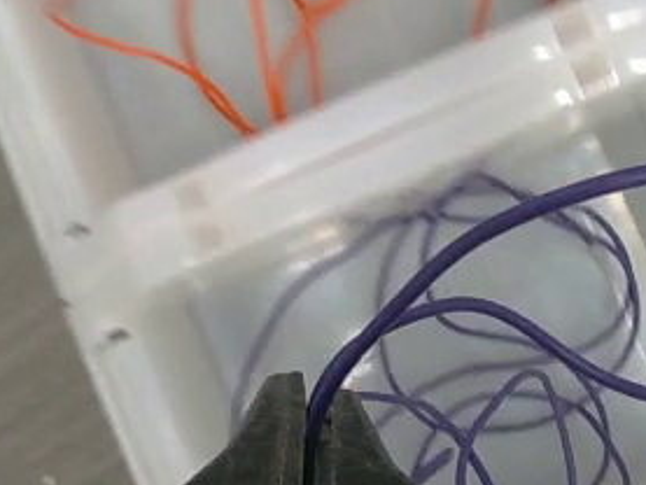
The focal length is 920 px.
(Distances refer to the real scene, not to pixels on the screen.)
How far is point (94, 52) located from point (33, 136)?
0.151 feet

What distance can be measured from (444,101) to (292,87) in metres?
0.09

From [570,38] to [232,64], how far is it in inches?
4.66

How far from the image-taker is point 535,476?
260mm

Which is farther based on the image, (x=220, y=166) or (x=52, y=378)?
(x=52, y=378)

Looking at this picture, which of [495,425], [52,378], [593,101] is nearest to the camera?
[593,101]

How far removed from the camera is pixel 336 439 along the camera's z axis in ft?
0.38

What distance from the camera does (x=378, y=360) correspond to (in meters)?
0.27

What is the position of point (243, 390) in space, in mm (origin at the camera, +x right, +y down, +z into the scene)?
(-24, 45, 273)

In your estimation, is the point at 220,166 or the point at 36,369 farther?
the point at 36,369

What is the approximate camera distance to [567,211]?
0.860ft

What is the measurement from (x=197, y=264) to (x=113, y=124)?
0.09 metres

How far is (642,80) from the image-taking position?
191mm

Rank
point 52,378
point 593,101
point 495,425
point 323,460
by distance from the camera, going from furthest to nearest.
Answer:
point 52,378, point 495,425, point 593,101, point 323,460

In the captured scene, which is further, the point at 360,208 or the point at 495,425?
the point at 495,425

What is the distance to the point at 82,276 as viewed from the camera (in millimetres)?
239

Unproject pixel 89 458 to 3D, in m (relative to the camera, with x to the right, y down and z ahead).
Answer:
(-0.073, 0.068, 0.284)

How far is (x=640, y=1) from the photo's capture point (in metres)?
0.19

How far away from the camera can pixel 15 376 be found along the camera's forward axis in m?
0.29

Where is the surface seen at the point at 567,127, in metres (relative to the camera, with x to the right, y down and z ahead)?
(0.055, -0.026, 0.206)

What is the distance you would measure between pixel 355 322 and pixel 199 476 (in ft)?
0.55

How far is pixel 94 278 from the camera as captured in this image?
23.6 cm
